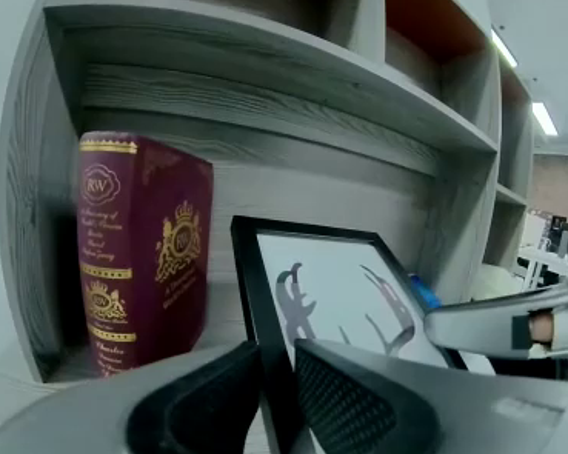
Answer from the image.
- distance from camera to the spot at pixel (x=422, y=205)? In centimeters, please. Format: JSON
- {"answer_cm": 44.0}
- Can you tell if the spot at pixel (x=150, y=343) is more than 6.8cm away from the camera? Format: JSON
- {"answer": true}
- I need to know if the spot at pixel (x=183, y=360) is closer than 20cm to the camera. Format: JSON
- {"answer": true}
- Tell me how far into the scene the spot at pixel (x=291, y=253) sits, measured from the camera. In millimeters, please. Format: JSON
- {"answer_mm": 150}
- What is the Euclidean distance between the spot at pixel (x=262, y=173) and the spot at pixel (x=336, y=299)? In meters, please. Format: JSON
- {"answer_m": 0.216}
